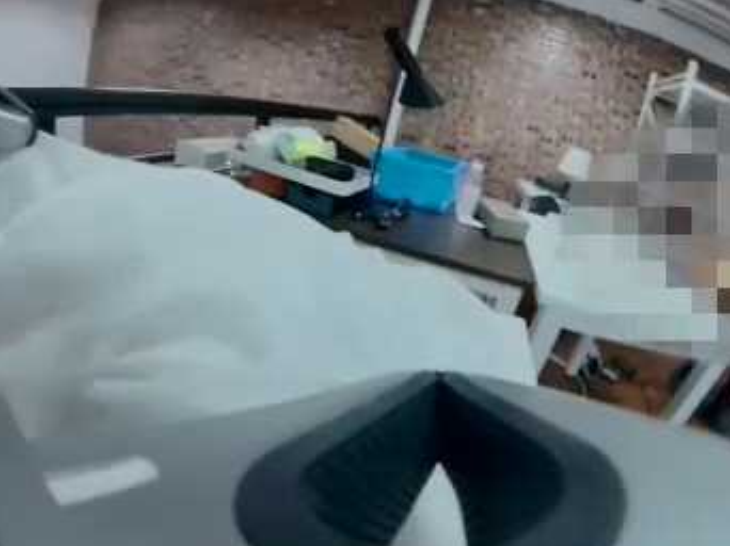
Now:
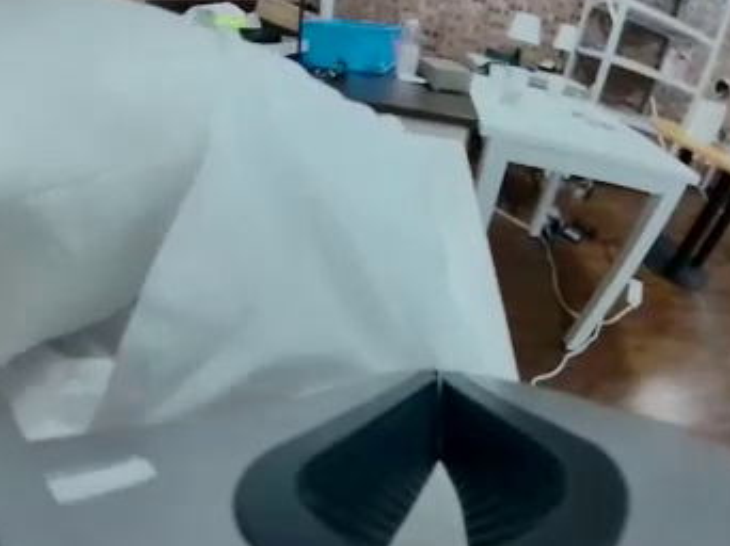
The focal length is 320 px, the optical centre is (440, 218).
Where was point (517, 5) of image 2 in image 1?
[568, 136]
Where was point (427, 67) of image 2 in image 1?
[486, 210]
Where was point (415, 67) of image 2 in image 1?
[473, 209]
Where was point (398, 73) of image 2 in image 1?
[456, 213]
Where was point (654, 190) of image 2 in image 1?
[702, 358]
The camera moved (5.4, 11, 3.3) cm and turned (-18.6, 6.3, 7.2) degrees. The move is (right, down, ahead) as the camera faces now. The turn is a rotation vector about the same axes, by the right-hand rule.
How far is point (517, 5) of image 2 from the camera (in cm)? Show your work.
Match in image 1: (568, 136)
Lens distortion: too large to triangulate
Estimated depth ≈ 235.6 cm
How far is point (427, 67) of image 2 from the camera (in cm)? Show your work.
Match in image 1: (486, 210)
Lens distortion: too large to triangulate
Estimated depth ≈ 93.5 cm
